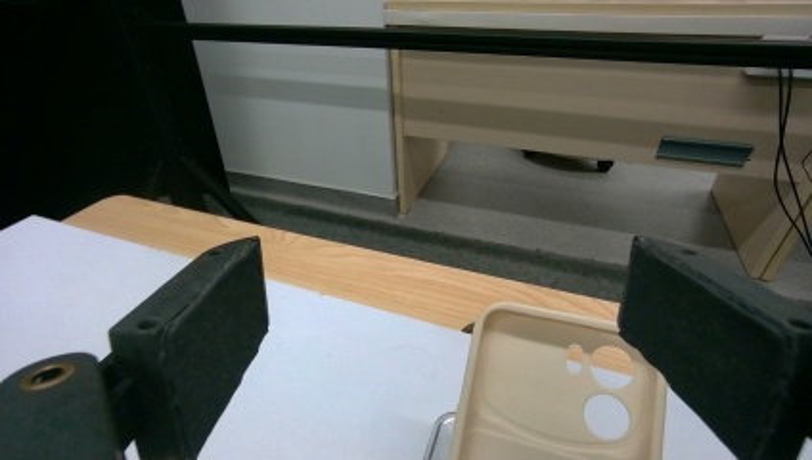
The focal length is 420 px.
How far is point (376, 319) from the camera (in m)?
0.34
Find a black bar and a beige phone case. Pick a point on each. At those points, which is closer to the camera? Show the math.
Black bar: at (577, 45), depth ≈ 81.4 cm
Beige phone case: at (565, 390), depth ≈ 18.5 cm
Compare the depths: 18.5 < 81.4
Answer: beige phone case
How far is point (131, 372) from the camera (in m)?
0.06
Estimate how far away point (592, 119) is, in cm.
119.2
